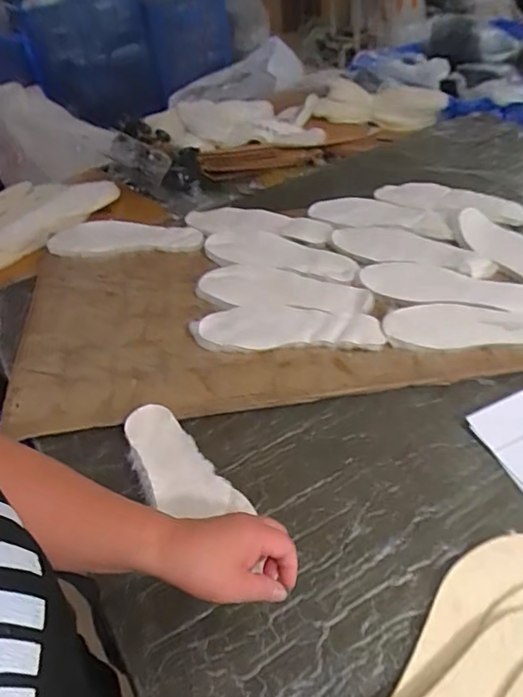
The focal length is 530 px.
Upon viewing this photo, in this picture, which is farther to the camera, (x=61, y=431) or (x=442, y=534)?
(x=61, y=431)

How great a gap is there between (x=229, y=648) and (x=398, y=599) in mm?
170

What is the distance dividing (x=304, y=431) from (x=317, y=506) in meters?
0.103

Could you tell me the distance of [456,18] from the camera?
166.5 centimetres

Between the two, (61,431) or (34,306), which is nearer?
(61,431)

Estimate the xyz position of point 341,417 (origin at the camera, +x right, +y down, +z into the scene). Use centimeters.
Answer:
(10.4, 9.0, 68.8)

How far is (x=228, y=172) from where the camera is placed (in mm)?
1116

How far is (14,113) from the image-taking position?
144.8 centimetres

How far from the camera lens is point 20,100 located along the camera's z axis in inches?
56.90

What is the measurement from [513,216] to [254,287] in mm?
503

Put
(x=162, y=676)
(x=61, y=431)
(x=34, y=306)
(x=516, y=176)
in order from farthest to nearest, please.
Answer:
1. (x=516, y=176)
2. (x=34, y=306)
3. (x=61, y=431)
4. (x=162, y=676)

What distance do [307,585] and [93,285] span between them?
0.593 meters

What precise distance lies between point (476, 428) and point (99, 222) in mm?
717

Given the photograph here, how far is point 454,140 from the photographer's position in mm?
1236

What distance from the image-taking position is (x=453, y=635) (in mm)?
486

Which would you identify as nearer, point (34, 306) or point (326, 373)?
point (326, 373)

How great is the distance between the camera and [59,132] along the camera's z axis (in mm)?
1453

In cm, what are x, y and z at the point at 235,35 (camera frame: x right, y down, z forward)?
(-12.7, -151.0, 257.7)

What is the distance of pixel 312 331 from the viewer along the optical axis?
0.770 meters

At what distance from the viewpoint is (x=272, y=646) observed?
1.633 feet

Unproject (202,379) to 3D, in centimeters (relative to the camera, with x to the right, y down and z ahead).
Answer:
(-8.2, 4.3, 74.0)

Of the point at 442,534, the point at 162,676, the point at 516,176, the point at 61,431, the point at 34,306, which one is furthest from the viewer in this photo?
the point at 516,176

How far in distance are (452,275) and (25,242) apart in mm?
770
